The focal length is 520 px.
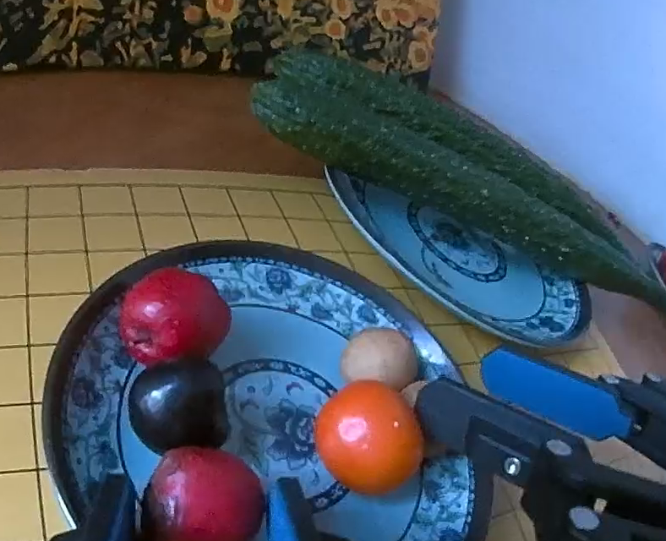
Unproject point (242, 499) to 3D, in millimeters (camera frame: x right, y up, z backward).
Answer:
(-19, -50, -105)

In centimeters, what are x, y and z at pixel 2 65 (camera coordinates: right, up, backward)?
(-20.0, 14.4, -26.8)

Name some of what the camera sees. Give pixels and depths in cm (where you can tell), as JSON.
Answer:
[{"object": "dark plum", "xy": [177, 402], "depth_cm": 12.2}, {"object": "blue-patterned plate", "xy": [388, 315]}]

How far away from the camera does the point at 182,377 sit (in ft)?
0.409

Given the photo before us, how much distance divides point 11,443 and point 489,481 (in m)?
0.155

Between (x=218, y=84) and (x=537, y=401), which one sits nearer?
(x=537, y=401)

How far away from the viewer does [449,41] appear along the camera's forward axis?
1.725 feet

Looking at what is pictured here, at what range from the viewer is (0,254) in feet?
0.545

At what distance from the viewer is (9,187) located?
194 mm

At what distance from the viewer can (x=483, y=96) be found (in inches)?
21.44

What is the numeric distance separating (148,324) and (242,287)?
0.191 ft

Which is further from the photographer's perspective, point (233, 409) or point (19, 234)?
point (19, 234)

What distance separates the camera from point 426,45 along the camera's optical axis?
459mm

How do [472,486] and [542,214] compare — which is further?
[542,214]

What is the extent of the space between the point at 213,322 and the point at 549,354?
197 mm

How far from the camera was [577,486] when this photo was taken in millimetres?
100

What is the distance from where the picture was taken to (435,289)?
22.6cm
